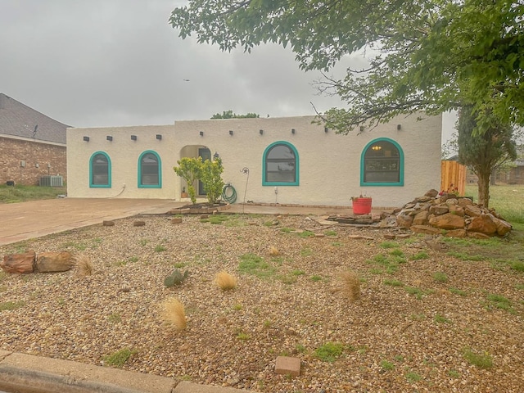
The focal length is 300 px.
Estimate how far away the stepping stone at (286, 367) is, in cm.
199.2
